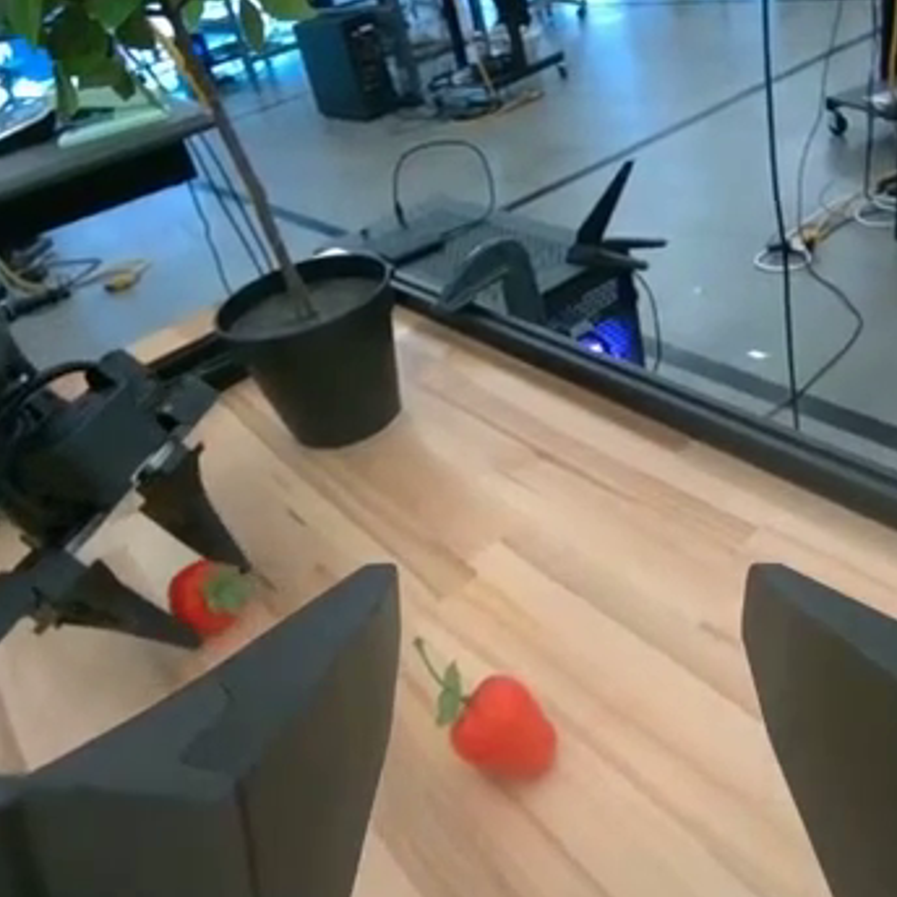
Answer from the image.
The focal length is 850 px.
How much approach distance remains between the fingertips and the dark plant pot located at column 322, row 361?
41.6 centimetres
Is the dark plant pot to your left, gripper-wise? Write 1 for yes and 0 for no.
1
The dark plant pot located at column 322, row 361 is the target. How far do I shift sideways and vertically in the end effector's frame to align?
left: 12.5 centimetres / down: 8.0 centimetres
